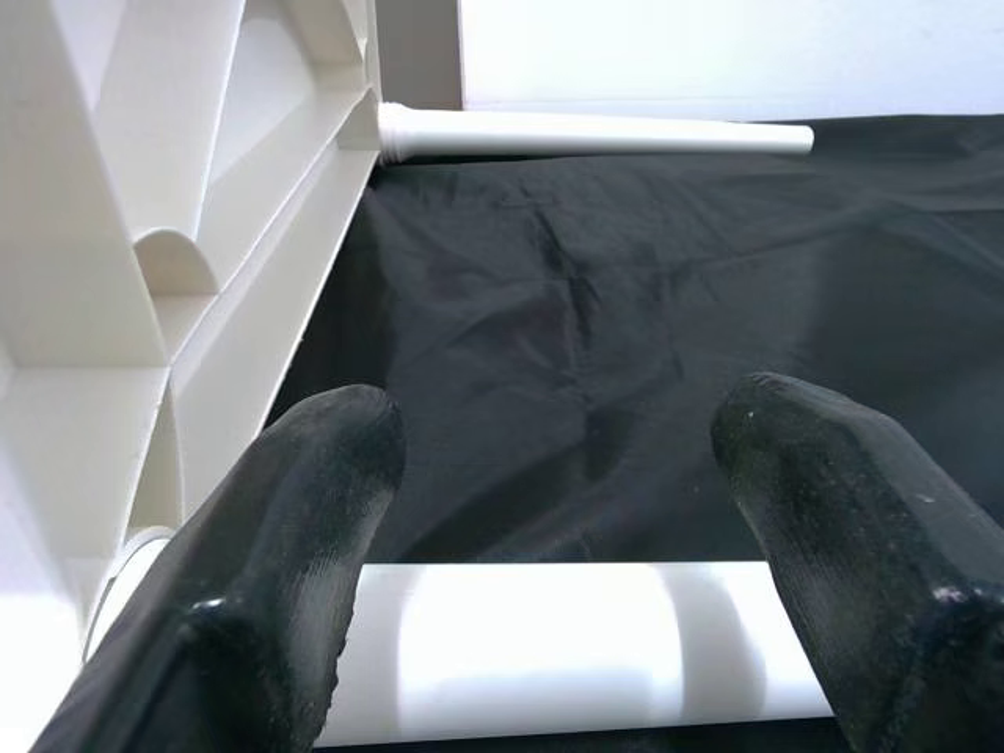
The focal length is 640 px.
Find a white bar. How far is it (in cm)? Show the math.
Location: (410, 132)
Edge pixels: (380, 132), (811, 132)
Apparent span = 811 - 380 = 431 px
Actual span: about 35.7 cm
Distance from the camera = focal length * actual span / apparent span = 640 * 35.7 / 431 = 53.0 cm
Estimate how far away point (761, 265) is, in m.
0.355
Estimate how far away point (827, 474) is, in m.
0.071
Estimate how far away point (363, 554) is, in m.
0.087
